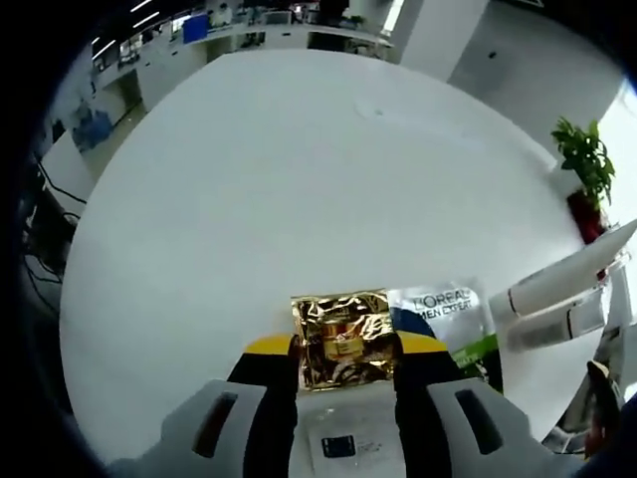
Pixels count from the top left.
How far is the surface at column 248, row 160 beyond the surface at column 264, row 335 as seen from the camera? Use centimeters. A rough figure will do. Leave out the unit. 7
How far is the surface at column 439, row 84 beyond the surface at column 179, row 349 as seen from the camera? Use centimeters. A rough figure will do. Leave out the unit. 48
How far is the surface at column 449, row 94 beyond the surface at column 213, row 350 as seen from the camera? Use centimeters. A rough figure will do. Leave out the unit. 42
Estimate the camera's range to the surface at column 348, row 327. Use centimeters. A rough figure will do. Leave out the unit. 12
